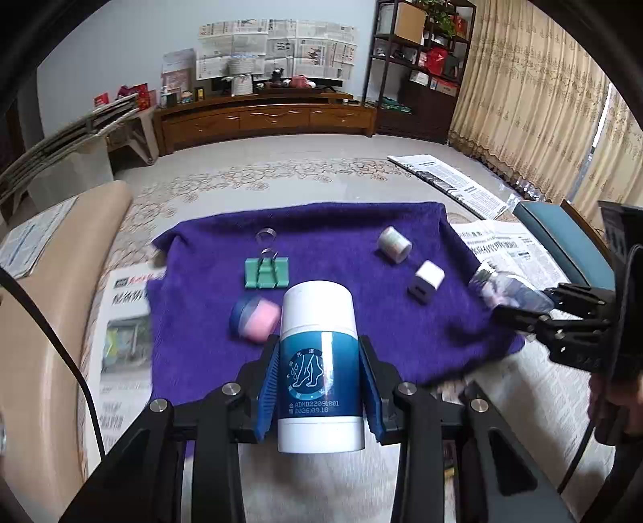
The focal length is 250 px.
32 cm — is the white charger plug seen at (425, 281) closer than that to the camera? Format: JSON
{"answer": true}
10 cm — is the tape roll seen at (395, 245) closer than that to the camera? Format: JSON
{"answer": false}
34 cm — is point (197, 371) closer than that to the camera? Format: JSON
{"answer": true}
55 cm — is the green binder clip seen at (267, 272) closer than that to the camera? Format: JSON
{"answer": true}
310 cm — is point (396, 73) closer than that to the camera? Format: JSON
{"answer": true}
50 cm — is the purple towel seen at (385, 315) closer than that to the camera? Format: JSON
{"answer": true}
